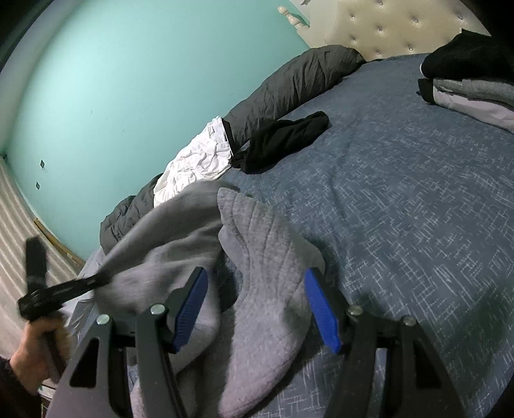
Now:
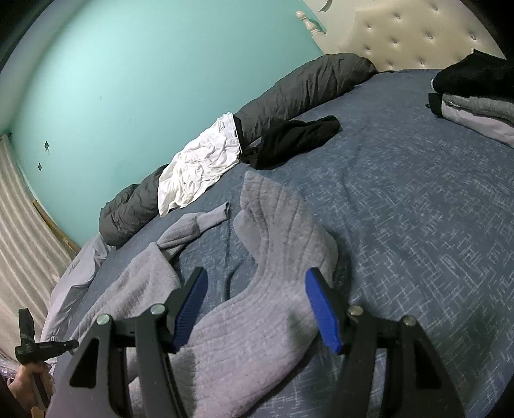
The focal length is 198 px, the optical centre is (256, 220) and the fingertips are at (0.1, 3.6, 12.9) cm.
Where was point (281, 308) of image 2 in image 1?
[264, 326]
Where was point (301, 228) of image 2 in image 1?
[275, 247]
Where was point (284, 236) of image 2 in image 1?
[259, 256]
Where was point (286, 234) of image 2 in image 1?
[261, 254]
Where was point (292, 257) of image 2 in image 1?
[269, 276]
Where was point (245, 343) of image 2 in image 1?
[234, 361]
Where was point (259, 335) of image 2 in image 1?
[245, 353]
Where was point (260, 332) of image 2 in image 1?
[246, 350]
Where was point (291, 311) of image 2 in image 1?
[273, 330]
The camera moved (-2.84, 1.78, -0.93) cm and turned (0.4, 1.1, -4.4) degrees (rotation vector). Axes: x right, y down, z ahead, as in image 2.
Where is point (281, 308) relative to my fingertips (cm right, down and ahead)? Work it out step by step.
In image 1: (264, 326)
Lens distortion: too large to triangulate
Estimated depth ≈ 17.6 cm
Right of the camera ≈ 2.4 cm
Down from the camera ≈ 8.4 cm
Offset = (right, down, depth) − fingertips = (2.4, 8.4, 17.6) − (0.1, 3.6, 12.9) = (2.3, 4.8, 4.7) cm
Between the fingers? no
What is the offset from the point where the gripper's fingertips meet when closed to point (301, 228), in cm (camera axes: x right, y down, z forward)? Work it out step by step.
In image 1: (275, 247)
Lens distortion: small
Corrected for the turn = (275, 247) rotated by (-0.4, -1.1, 4.4) degrees = (269, 250)
Parallax in x = 269 − 301 = -32 px
Pixels from centre = 269 − 256 = 13 px
Depth = (focal length × move right − pixels from centre × move ahead) ÷ parallax = (198 × (-2.84) − 13 × (-0.93)) ÷ (-32) = (-562.32 − (-12.09)) ÷ (-32) = -550.23 ÷ (-32) = 17.2 cm
Right of the camera = (x − centre x) × depth ÷ focal length = (301 − 256) × 17.2 ÷ 198 = 3.9 cm
Down from the camera = (y − centre y) × depth ÷ focal length = (228 − 220) × 17.2 ÷ 198 = 0.7 cm
Offset = (right, down, depth) − fingertips = (3.9, 0.7, 17.2) − (0.1, 3.6, 12.9) = (3.8, -2.9, 4.3) cm
Between the fingers? no
